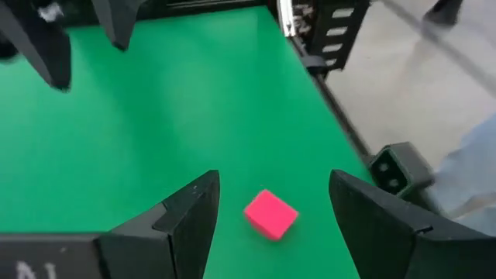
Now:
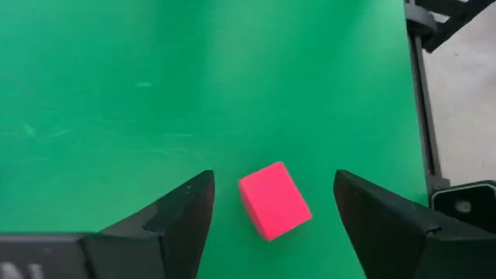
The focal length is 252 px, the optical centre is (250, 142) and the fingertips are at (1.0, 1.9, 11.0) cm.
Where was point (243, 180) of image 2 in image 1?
[246, 209]
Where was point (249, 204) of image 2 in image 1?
[255, 222]
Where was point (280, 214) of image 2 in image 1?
[276, 219]
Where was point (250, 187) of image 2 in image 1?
[252, 210]
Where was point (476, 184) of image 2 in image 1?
[383, 148]
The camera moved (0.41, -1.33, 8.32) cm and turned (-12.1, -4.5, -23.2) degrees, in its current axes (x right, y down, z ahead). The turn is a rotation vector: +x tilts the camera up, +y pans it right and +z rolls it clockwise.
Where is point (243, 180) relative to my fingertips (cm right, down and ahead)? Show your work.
Match in image 1: (246, 209)
Lens distortion: small
With the camera's turn undone = (246, 209) rotated by (12.1, 4.5, 23.2) degrees = (250, 153)
Disparity in y = 153 - 180 = -27 px
Pixels from centre = 153 - 142 = 11 px
Depth = (focal length * move down - pixels from centre * move ahead) / disparity = (252 * (-1.33) - 11 * 8.32) / (-27) = (-335.16 - 91.52) / (-27) = -426.68 / (-27) = 15.8 cm
Right of the camera = (x - centre x) * depth / focal length = (243 - 250) * 15.8 / 252 = -0.4 cm
Down from the camera = (y - centre y) * depth / focal length = (180 - 142) * 15.8 / 252 = 2.4 cm
From the fingertips = (right, down, depth) - fingertips = (-0.4, 2.4, 15.8) - (1.0, 1.9, 11.0) = (-1.4, 0.5, 4.8) cm
Between the fingers? no
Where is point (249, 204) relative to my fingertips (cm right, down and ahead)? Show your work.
Match in image 1: (255, 222)
Lens distortion: small
With the camera's turn undone = (255, 222) rotated by (12.1, 4.5, 23.2) degrees = (254, 167)
Disparity in y = 167 - 204 = -37 px
Pixels from centre = 167 - 142 = 25 px
Depth = (focal length * move down - pixels from centre * move ahead) / disparity = (252 * (-1.33) - 25 * 8.32) / (-37) = (-335.16 - 208) / (-37) = -543.16 / (-37) = 14.7 cm
Right of the camera = (x - centre x) * depth / focal length = (249 - 250) * 14.7 / 252 = -0.1 cm
Down from the camera = (y - centre y) * depth / focal length = (204 - 142) * 14.7 / 252 = 3.6 cm
From the fingertips = (right, down, depth) - fingertips = (-0.1, 3.6, 14.7) - (1.0, 1.9, 11.0) = (-1.1, 1.7, 3.7) cm
Between the fingers? no
